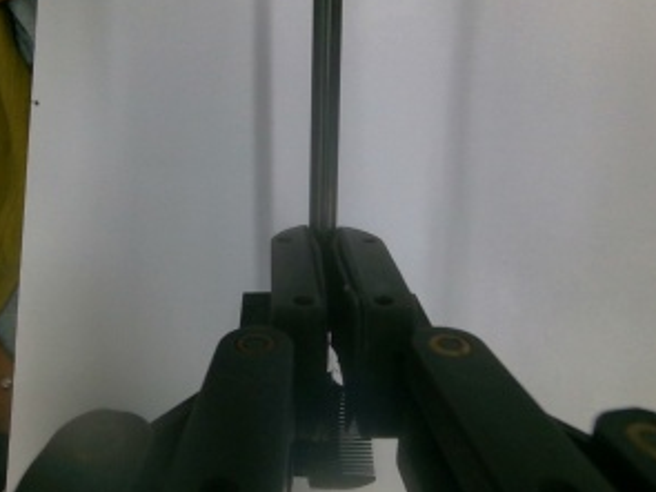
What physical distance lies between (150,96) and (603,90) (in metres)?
0.16

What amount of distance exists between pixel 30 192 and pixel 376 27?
0.14m

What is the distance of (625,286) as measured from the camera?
0.18 metres

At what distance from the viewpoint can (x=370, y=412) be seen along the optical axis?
8.1cm

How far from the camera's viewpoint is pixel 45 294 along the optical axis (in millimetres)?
174

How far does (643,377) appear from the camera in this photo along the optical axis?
0.18m

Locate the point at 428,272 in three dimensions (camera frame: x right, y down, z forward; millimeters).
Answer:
(35, 9, 178)

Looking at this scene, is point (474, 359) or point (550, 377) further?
point (550, 377)

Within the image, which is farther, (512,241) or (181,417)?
(512,241)

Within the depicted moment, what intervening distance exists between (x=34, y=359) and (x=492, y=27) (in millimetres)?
208

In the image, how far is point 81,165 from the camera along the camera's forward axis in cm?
17.3

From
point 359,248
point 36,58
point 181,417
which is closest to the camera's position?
point 181,417

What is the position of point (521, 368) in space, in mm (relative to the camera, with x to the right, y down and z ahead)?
(68, 43, 179)

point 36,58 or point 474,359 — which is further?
point 36,58

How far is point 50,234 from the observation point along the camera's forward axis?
0.17 meters

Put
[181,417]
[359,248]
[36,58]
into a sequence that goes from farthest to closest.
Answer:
[36,58] → [359,248] → [181,417]

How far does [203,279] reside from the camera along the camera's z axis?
0.577 feet

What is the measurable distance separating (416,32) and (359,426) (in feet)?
0.47

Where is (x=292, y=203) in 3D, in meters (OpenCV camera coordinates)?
(-0.013, -0.015, 0.176)

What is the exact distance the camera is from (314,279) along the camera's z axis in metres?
0.09

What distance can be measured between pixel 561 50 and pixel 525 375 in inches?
4.52

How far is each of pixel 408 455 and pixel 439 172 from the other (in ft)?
0.39

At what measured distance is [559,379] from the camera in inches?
7.08
